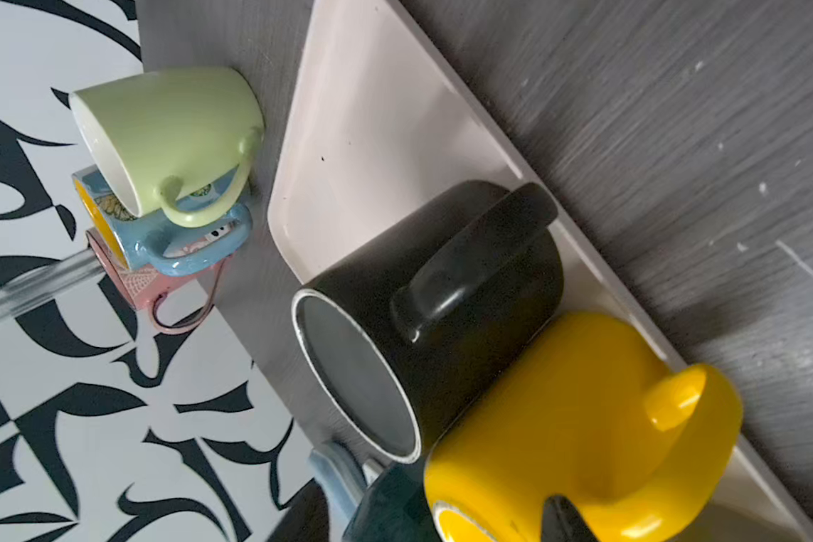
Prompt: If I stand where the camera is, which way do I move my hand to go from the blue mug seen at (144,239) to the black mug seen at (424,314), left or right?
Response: right

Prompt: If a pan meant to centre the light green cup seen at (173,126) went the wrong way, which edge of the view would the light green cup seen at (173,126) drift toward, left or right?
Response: left

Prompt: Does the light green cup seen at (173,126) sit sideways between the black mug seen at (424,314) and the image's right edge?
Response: no

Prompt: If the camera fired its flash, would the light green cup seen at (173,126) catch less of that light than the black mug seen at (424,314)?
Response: yes

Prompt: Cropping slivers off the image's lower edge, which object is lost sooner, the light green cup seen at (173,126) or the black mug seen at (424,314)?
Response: the black mug

